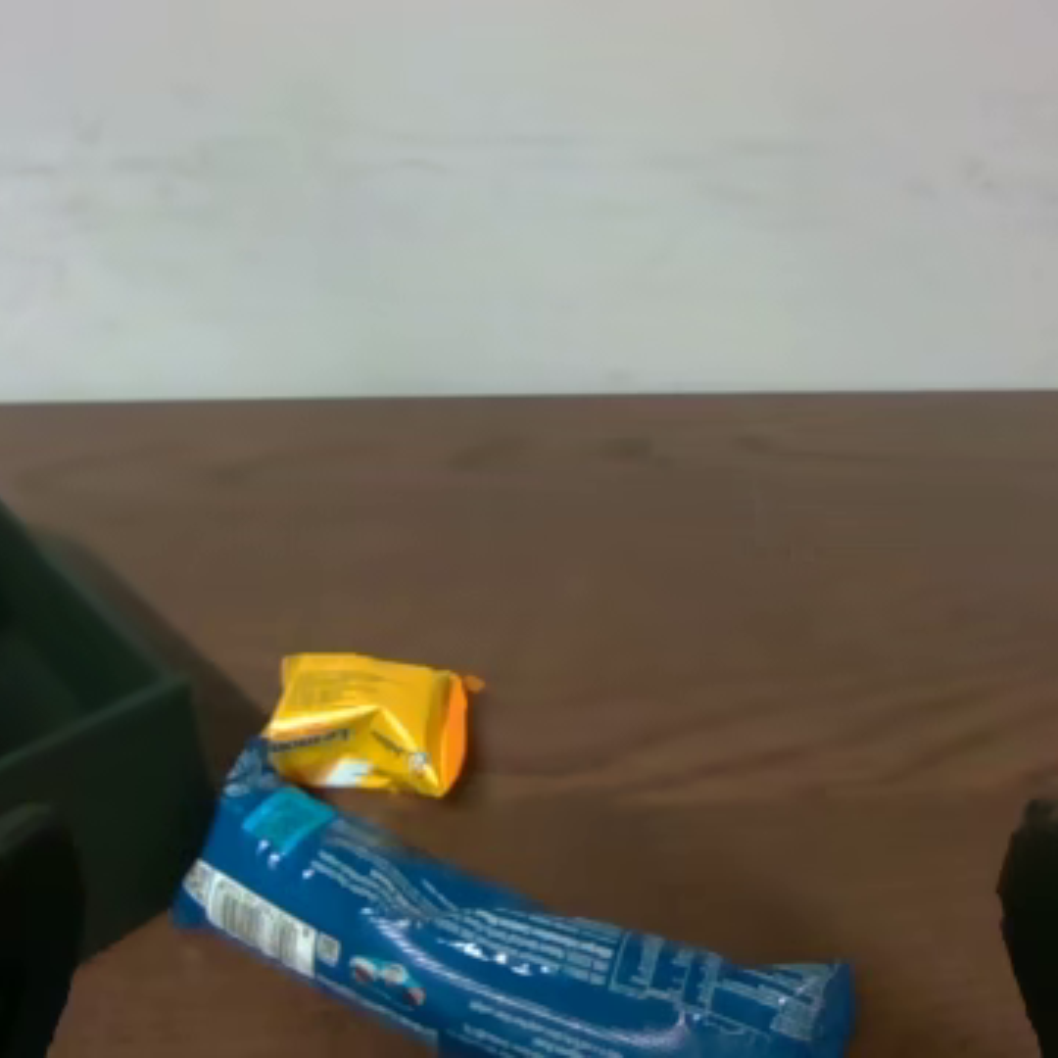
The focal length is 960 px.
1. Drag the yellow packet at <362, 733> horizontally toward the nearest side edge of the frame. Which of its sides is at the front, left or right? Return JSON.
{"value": "left"}
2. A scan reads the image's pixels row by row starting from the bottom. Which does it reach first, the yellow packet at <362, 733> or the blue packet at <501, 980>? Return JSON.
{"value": "the blue packet"}
